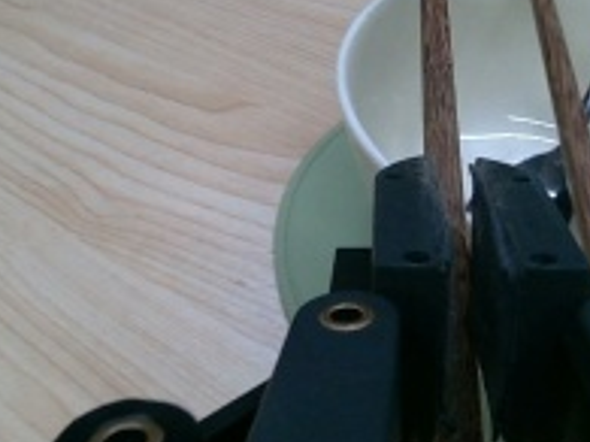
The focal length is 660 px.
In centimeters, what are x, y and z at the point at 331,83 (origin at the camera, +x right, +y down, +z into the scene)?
(1.6, -5.8, 27.6)

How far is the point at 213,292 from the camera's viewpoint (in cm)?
21.2

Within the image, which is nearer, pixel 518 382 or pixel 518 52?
pixel 518 382

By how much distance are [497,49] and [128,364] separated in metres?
0.15

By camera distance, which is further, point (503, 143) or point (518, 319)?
point (503, 143)

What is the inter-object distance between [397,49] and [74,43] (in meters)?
0.17

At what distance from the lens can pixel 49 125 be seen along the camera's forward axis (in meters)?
0.27

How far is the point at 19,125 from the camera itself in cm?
27.3

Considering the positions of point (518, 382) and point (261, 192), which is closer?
point (518, 382)

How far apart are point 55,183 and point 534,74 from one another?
173 mm

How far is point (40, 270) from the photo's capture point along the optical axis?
225mm

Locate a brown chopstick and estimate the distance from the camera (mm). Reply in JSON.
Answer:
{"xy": [434, 25], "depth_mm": 154}

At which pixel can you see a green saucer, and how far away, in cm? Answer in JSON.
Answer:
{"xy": [307, 228], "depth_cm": 21.9}

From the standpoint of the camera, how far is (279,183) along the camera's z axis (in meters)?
0.24

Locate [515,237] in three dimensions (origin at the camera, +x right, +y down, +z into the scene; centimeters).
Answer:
(2.8, 0.2, 7.9)

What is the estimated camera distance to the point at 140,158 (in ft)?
0.83

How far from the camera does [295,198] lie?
229 millimetres

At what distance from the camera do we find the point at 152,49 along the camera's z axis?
11.84 inches

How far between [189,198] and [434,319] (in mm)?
171
